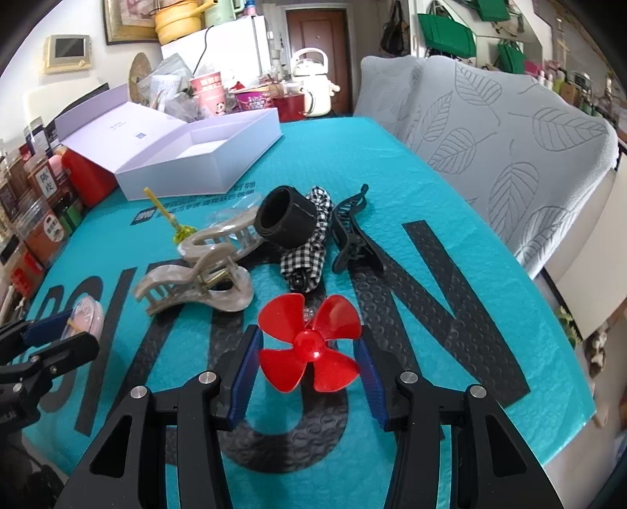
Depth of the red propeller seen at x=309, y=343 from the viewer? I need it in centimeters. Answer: 10.5 cm from the camera.
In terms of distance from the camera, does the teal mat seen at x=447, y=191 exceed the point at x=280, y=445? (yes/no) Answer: Yes.
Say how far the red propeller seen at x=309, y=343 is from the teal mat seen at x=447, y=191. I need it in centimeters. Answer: Looks like 22.9 cm.
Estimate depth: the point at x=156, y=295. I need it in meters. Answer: Depth: 0.171 m.
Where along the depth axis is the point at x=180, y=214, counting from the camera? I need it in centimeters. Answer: About 25.9 cm from the camera.
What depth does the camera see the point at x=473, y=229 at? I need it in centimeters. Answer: It's roughly 18.2 cm from the lens.
